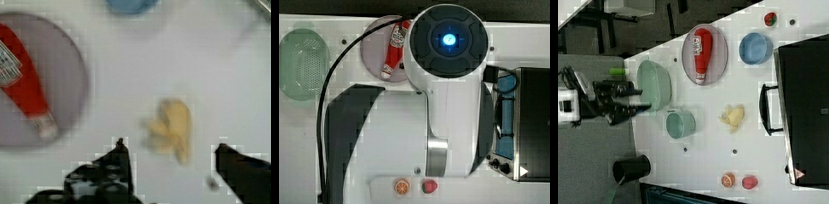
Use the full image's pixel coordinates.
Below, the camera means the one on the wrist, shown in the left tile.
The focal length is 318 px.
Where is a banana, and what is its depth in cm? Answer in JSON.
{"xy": [172, 128], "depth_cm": 56.5}
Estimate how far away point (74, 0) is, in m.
0.566
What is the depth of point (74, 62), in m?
0.566
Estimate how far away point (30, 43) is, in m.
0.563
